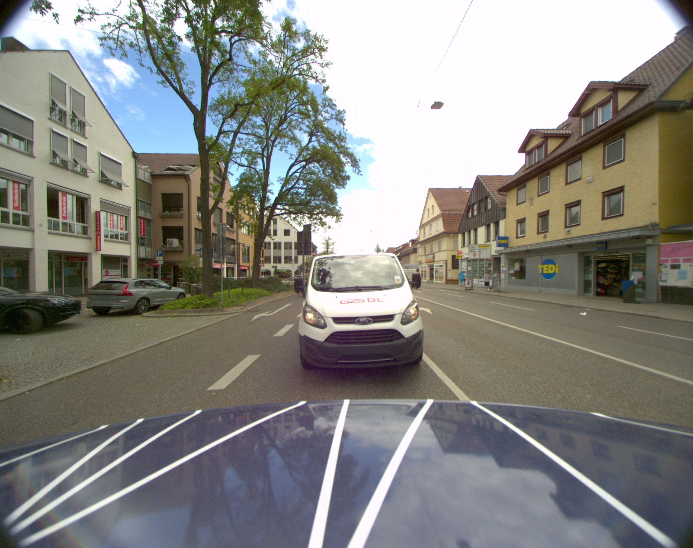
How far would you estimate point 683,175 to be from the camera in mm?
10910

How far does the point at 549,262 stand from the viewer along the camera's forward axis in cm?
1672

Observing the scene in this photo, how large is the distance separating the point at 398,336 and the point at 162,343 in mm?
6570

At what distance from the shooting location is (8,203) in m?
14.5

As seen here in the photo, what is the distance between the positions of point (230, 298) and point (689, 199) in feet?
72.2

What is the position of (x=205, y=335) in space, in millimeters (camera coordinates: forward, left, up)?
(7408, 4225, -1858)

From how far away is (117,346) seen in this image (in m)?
6.38

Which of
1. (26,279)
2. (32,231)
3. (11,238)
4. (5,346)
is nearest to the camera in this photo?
(5,346)

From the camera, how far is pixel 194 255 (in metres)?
24.7

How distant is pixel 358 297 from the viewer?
3.84 m

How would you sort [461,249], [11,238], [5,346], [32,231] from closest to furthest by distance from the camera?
[5,346] < [11,238] < [32,231] < [461,249]

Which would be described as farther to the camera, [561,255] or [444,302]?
[561,255]

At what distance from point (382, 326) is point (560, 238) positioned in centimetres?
1861

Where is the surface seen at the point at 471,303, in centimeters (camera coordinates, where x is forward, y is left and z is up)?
(1306, -666, -155)

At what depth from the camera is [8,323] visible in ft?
23.9

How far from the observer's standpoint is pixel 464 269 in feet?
95.6

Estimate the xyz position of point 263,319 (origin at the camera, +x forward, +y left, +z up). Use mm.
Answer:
(9668, 3229, -1793)

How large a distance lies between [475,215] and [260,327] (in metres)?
26.4

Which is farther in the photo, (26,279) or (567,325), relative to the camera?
(26,279)

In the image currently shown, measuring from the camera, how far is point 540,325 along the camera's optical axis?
7261 mm

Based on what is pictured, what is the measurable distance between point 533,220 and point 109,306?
25.6m

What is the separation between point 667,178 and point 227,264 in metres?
36.2

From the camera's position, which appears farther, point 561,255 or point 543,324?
point 561,255
